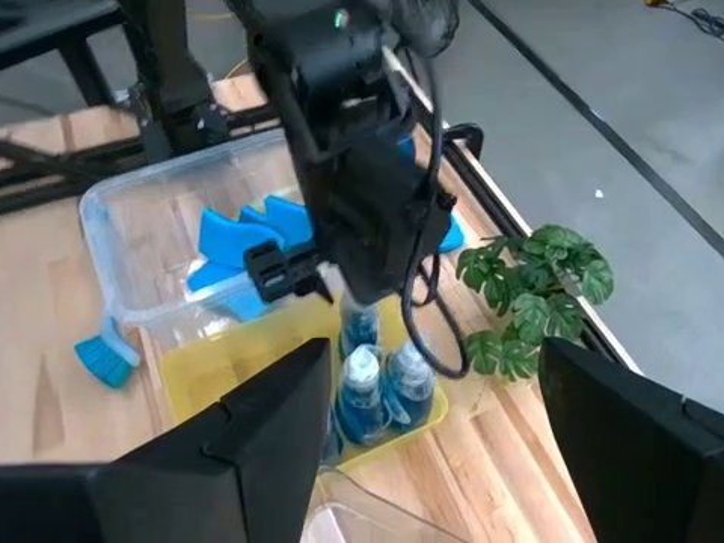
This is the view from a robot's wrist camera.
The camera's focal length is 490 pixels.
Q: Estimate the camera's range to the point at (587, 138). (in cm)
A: 206.6 cm.
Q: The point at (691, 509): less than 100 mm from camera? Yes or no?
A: Yes.
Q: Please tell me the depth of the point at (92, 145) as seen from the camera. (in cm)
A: 78.0 cm.
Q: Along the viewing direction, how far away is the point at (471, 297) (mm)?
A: 635 mm.
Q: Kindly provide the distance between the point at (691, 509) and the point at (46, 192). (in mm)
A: 825 mm.
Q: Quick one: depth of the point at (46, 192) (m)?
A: 0.712 m.
